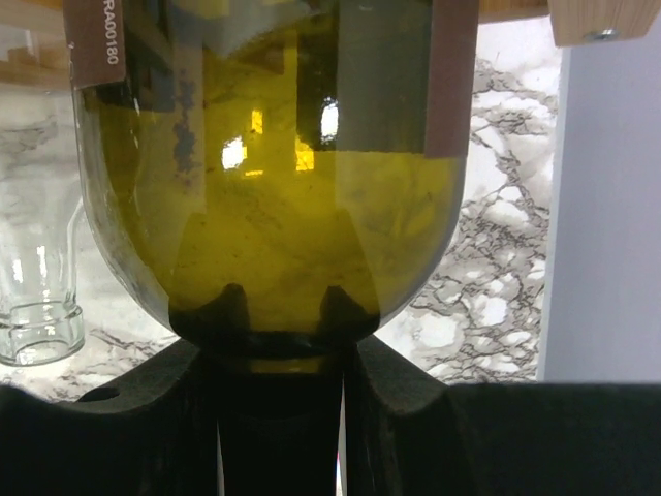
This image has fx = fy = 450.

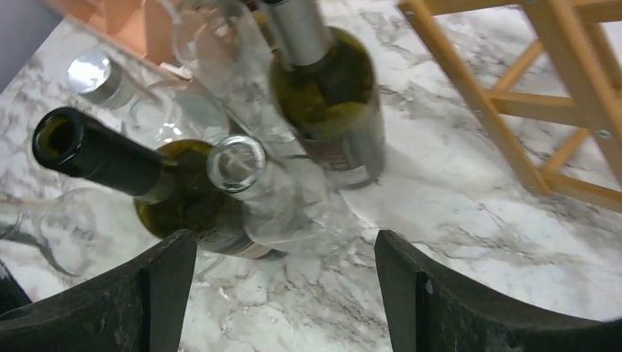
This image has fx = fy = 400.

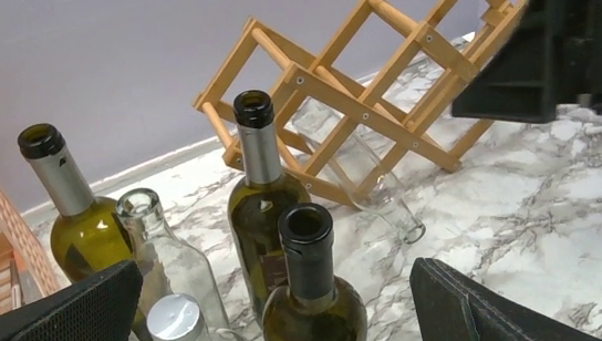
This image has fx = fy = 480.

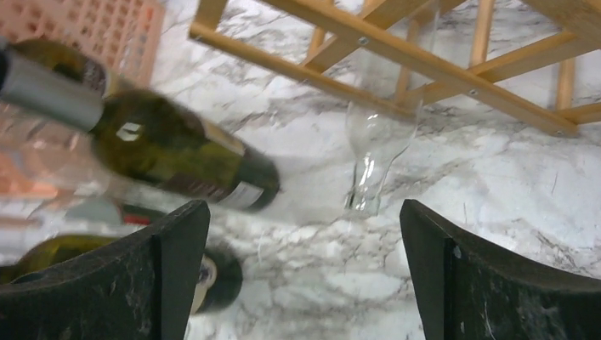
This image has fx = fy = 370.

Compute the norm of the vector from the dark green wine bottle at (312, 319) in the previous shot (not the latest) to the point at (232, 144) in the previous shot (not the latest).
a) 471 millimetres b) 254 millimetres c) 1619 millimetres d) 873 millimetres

b) 254 millimetres

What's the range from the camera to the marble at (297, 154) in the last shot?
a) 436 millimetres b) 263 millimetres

a) 436 millimetres

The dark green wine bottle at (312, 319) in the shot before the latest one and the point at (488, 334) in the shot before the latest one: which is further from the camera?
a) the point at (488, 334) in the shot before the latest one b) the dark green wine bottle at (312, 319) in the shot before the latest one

b) the dark green wine bottle at (312, 319) in the shot before the latest one

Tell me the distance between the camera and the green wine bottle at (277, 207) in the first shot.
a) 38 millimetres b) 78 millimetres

b) 78 millimetres

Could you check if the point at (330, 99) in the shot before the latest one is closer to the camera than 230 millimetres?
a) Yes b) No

b) No

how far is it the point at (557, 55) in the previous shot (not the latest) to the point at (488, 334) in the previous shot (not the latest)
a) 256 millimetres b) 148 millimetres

a) 256 millimetres

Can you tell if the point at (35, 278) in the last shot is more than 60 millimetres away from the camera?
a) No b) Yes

b) Yes

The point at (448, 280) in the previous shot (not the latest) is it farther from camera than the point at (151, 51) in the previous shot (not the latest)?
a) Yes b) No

b) No

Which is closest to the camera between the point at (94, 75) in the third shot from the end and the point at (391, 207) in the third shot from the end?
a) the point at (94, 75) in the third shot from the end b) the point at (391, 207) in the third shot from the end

a) the point at (94, 75) in the third shot from the end

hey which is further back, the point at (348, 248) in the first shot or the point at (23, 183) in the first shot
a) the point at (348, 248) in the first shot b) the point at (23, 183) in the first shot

b) the point at (23, 183) in the first shot

